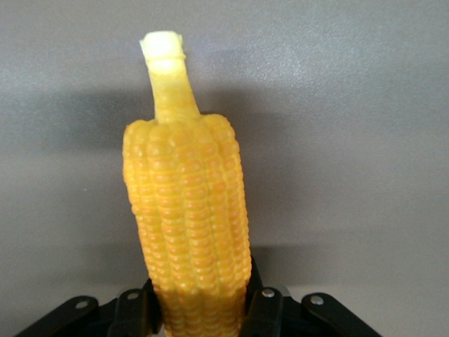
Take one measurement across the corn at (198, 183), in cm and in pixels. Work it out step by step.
Real span ≈ 4.6 cm
Edge pixels: (128, 191), (242, 179)
Span in the image = √((242 - 128)² + (191 - 179)²) = 115 px
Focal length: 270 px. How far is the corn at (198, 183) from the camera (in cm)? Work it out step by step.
Distance from the camera = focal length × real span / span in the image = 270 × 4.6 / 115 = 10.8 cm
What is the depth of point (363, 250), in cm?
14.6
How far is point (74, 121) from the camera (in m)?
0.13
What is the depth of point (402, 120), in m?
0.13
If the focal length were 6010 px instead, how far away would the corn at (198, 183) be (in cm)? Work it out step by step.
Distance from the camera = focal length × real span / span in the image = 6010 × 4.6 / 115 = 240.4 cm
